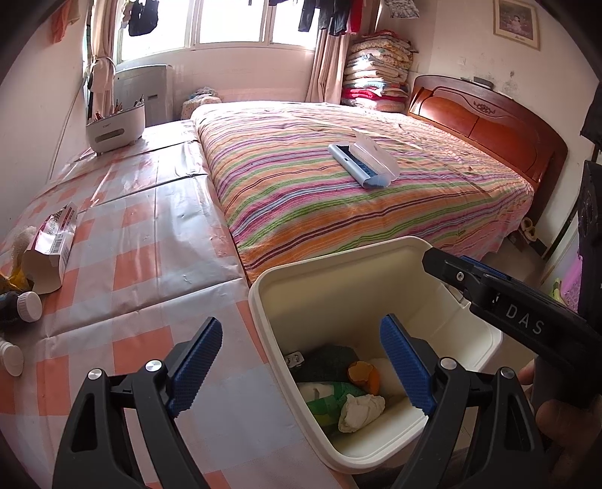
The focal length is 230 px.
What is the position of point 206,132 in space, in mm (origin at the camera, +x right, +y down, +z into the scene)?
(-317, -412, 651)

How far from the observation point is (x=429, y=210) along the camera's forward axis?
368 millimetres

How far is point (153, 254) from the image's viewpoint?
0.672ft

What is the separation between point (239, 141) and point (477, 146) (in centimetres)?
195.5

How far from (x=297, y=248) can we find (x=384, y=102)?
8.051ft

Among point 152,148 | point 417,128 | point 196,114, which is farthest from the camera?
point 417,128

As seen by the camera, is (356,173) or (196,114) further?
(196,114)

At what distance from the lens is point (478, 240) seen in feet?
2.010

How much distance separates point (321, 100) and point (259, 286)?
9.204 ft

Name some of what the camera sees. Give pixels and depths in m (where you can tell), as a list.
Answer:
- striped bed (376, 195): 0.332 m
- crumpled white tissue (361, 412): 0.201 m
- white pen holder (114, 128)
- blue-and-white brush case (363, 161)
- opened red-and-white carton (49, 248)
- white-capped bottle (28, 306)

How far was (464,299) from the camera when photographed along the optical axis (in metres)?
0.211

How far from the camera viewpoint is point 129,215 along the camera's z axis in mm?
251

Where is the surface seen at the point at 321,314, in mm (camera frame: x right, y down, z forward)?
(23, 66, 253)

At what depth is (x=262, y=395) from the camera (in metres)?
0.126

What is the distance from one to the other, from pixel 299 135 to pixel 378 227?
368 millimetres

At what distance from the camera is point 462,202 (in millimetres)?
432

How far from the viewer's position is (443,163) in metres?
0.567

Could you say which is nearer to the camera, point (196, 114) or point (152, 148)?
point (152, 148)
